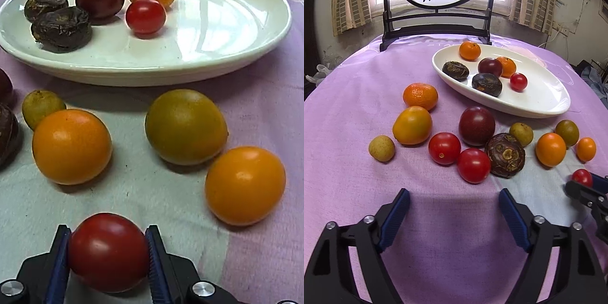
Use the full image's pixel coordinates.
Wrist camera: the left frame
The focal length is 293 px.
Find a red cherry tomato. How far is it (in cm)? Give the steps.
Position in the image: (108, 252)
Opposite edges: (68, 253), (148, 253)
Apparent span = 148 - 68 = 80 px
Actual span: about 3.0 cm
Distance from the camera = focal length * actual span / apparent span = 293 * 3.0 / 80 = 11.0 cm
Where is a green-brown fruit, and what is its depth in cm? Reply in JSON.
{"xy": [185, 127], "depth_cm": 12.9}
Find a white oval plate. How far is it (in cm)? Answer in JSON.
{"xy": [226, 41], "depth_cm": 19.9}
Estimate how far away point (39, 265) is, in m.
0.09
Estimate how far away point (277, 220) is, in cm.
12.3
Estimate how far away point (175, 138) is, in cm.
13.1
